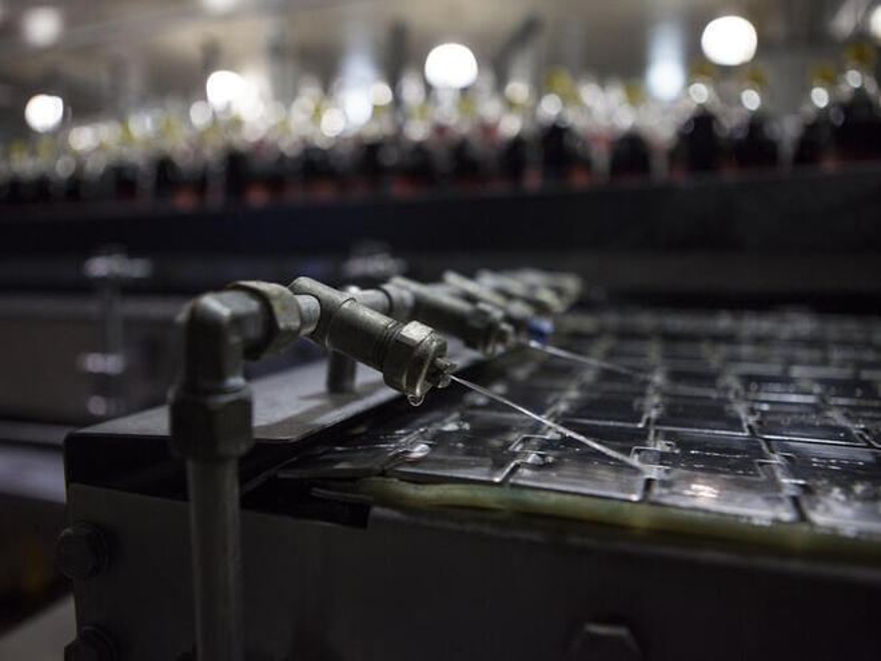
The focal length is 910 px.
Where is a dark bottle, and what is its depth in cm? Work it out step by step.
Pixel: (816, 120)
Endpoints: (810, 164), (824, 63)
Span in pixels = sqrt((824 - 810)^2 + (164 - 63)^2) = 102 px
Actual span ≈ 22.0 cm
Depth = focal length * actual span / span in pixels = 910 * 22.0 / 102 = 196.3 cm
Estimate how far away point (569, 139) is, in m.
2.273
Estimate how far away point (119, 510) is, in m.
0.784
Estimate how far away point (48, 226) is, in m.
2.524
